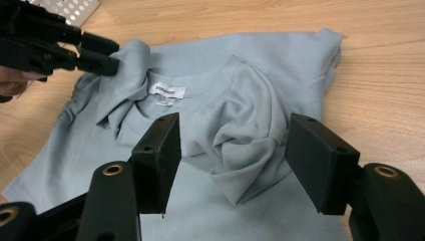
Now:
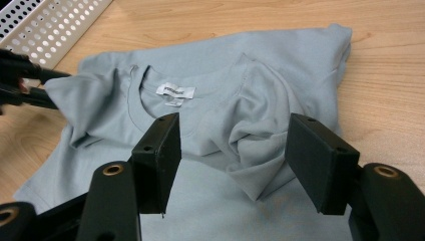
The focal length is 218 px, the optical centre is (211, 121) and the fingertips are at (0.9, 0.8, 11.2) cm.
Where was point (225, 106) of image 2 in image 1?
[212, 107]
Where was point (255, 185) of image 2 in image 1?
[235, 189]
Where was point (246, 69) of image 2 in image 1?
[234, 72]
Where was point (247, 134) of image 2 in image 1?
[230, 137]
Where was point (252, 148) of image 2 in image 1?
[234, 152]
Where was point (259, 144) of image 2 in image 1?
[241, 148]
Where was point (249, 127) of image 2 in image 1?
[232, 130]
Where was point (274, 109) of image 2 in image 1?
[257, 114]
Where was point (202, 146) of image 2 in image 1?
[189, 147]
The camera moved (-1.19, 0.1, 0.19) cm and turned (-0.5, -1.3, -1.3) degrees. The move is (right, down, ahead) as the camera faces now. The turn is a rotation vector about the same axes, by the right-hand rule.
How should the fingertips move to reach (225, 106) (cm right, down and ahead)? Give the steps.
Same point in image 1: (212, 107)
Lens distortion: small
Corrected for the turn = (212, 107) rotated by (0.5, 1.3, 1.3) degrees = (217, 105)
Disparity in x = 217 - 225 = -8 px, too small to triangulate
Depth by eye ~ 18.7 cm
Right of the camera = (x - centre x) * depth / focal length = (225 - 211) * 18.7 / 218 = 1.2 cm
Down from the camera = (y - centre y) * depth / focal length = (106 - 121) * 18.7 / 218 = -1.3 cm
Offset = (right, down, depth) - fingertips = (1.2, -1.3, 18.7) - (0.9, 0.8, 11.2) = (0.3, -2.1, 7.5) cm
Between the fingers? no
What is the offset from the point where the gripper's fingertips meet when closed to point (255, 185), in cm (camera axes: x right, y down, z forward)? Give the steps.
Same point in image 1: (235, 189)
Lens distortion: small
Corrected for the turn = (235, 189) rotated by (0.5, 1.3, 1.3) degrees = (238, 188)
Disparity in x = 238 - 255 = -17 px
Pixels from centre = 238 - 211 = 27 px
Depth = (focal length * move right - pixels from centre * move ahead) / disparity = (218 * (-1.19) - 27 * 0.19) / (-17) = (-259.42 - 5.13) / (-17) = -264.55 / (-17) = 15.6 cm
Right of the camera = (x - centre x) * depth / focal length = (255 - 211) * 15.6 / 218 = 3.1 cm
Down from the camera = (y - centre y) * depth / focal length = (185 - 121) * 15.6 / 218 = 4.6 cm
Offset = (right, down, depth) - fingertips = (3.1, 4.6, 15.6) - (0.9, 0.8, 11.2) = (2.2, 3.8, 4.4) cm
Between the fingers? no
